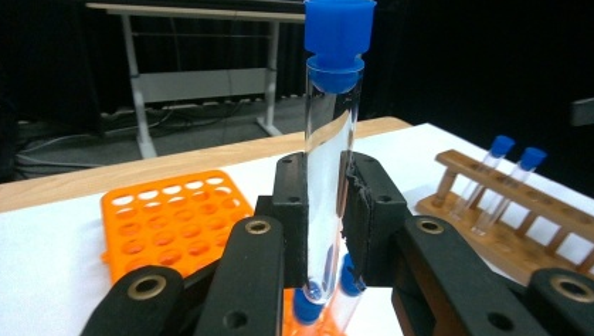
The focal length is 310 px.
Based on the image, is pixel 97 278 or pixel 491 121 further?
pixel 491 121

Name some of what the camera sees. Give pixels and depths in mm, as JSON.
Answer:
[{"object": "blue-capped tube", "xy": [332, 141], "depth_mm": 74}]

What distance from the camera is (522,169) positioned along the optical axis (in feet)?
1.004

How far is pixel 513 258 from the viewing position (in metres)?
0.327

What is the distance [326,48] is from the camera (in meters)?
0.061

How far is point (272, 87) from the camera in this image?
1.868 meters

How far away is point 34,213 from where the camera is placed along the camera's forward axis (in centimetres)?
32.6

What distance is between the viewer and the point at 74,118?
1.494 metres

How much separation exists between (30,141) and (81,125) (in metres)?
0.375

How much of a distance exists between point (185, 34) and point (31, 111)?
2.948ft

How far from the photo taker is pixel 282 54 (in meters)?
2.344

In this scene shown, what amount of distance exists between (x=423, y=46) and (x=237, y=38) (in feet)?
4.145

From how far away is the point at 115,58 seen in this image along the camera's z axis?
6.050ft

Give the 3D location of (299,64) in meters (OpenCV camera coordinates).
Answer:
(0.023, -0.827, 2.462)

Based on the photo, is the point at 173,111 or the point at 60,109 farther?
the point at 173,111

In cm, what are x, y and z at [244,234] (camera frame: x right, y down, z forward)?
(-1.2, 1.5, 6.9)

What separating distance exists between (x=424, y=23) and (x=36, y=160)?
1.884 m

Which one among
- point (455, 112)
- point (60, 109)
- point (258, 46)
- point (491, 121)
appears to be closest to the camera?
point (491, 121)
